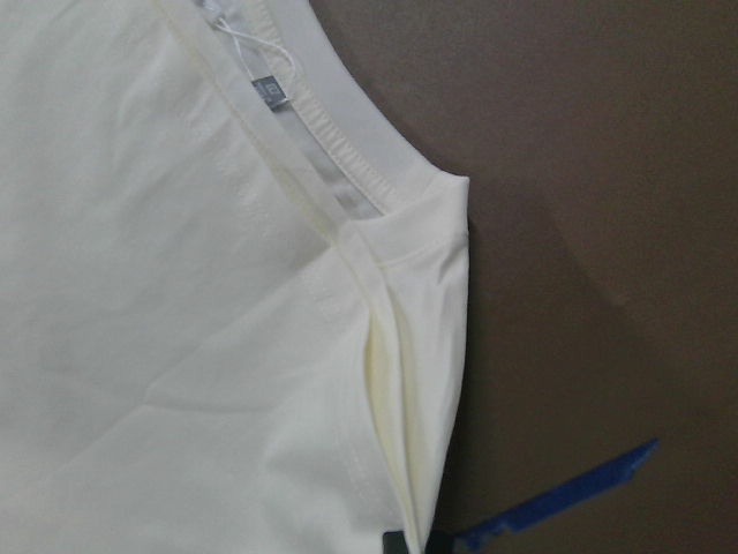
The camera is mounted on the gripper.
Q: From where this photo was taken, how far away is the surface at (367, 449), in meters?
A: 0.190 meters
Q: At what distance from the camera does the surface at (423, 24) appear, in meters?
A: 0.224 meters
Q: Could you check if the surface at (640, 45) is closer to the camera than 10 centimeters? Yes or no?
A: No
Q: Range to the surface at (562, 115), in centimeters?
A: 21.6 centimeters
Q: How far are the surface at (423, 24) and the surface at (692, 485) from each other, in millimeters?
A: 215 millimeters
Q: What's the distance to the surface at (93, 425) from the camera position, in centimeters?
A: 24.6 centimeters
